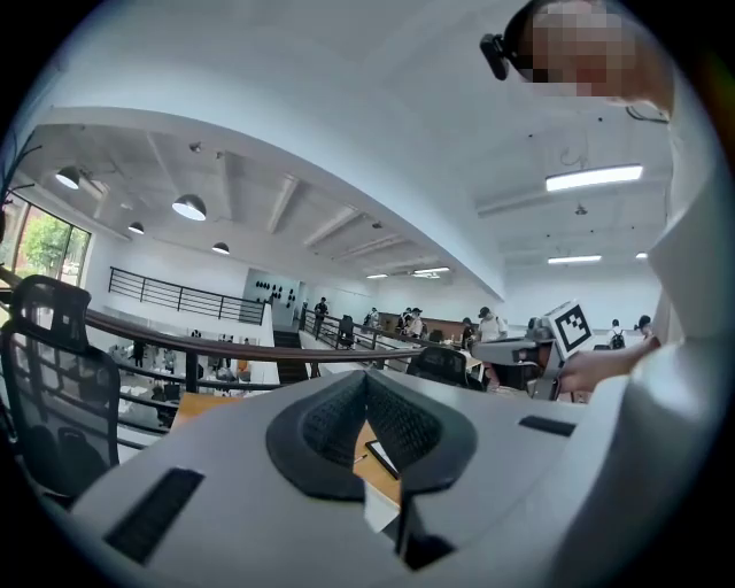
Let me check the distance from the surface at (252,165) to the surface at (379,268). 17.0 ft
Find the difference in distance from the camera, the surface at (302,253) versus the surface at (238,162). 13.0 ft
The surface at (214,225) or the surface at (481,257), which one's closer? the surface at (481,257)
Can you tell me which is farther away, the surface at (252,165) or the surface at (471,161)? the surface at (252,165)
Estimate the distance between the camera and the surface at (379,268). 21.9 ft
